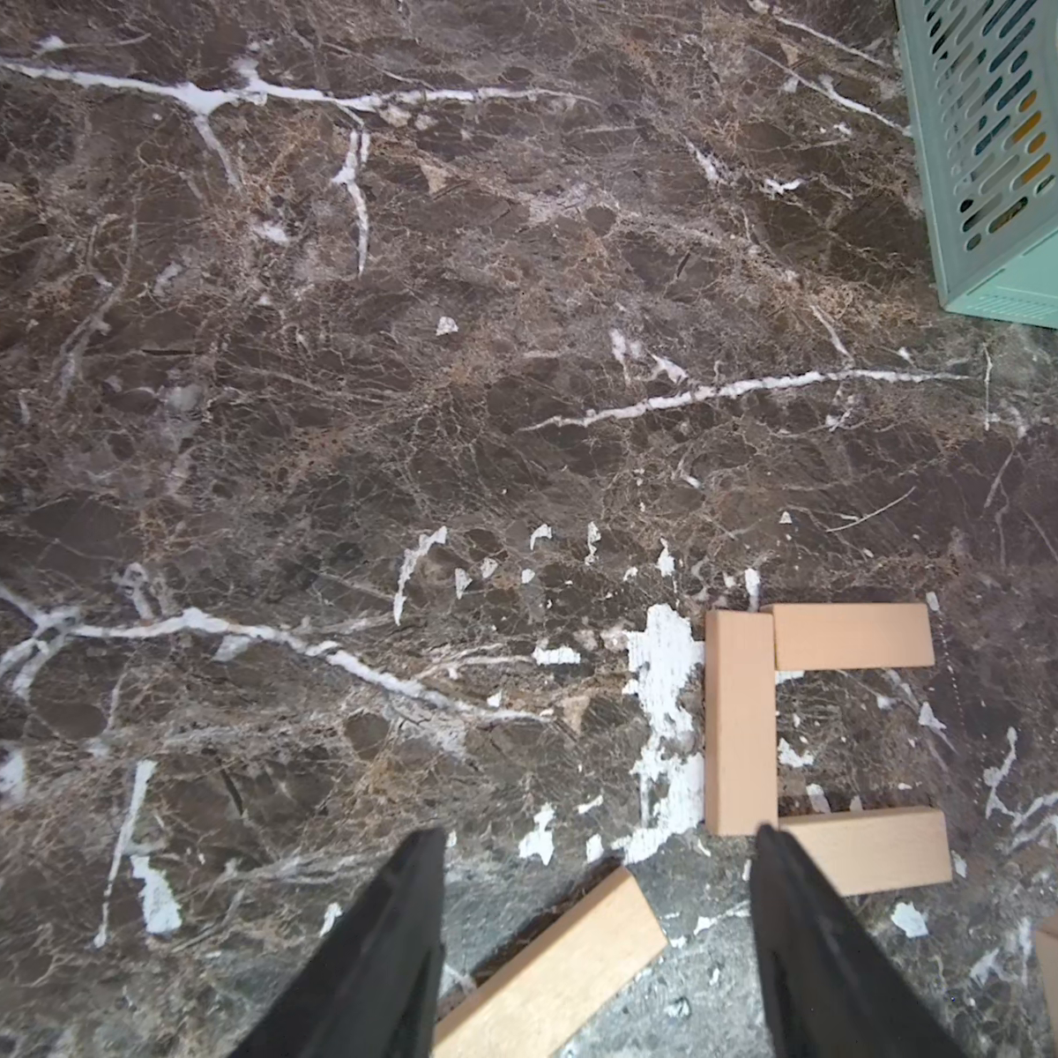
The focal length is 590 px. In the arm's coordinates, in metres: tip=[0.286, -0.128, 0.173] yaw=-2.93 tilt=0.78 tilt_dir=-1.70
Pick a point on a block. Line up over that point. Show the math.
Block: at (534, 1004)
Spot straight below the gripper: (477, 763)
Offset right in the image ≈ 0.024 m
Offset up in the image ≈ -0.078 m
Image right, in the arm's axes = (cos(yaw), sin(yaw)) = (cos(-2.93), sin(-2.93)) = (-0.978, -0.210)
Image up, in the arm's axes = (-sin(yaw), cos(yaw)) = (0.210, -0.978)
Move = offset right × image right + offset up × image up = 0.024 × (-0.978, -0.210) + (-0.078) × (0.210, -0.978) = (-0.040, 0.071) m
New position = tip + move = (0.286, -0.128) + (-0.040, 0.071) = (0.246, -0.057) m
Length of the move = √((-0.040)² + 0.071²) = 0.081 m
Lined up to begin with (within 0.02 m)? 0.081 ≥ 0.02, so no
